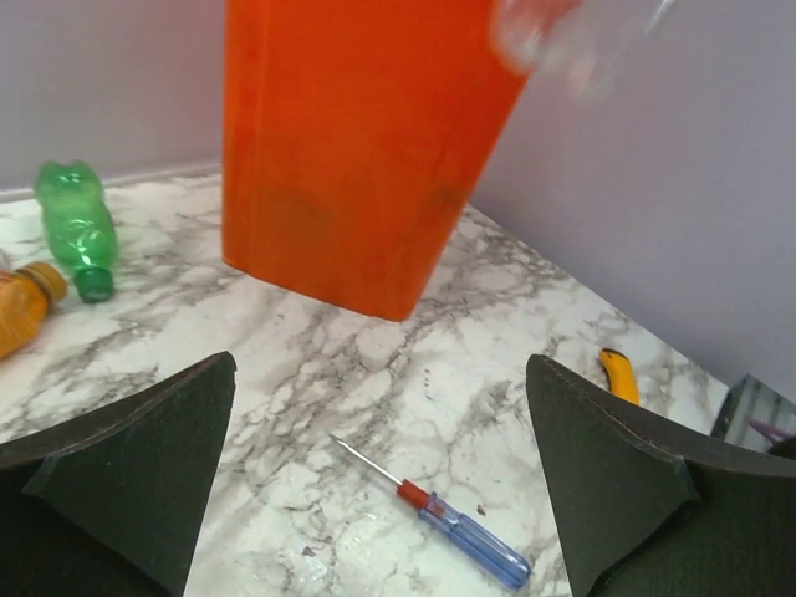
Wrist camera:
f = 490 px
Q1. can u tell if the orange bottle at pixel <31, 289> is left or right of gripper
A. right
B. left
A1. B

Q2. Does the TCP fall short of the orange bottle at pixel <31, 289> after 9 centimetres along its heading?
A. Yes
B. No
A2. A

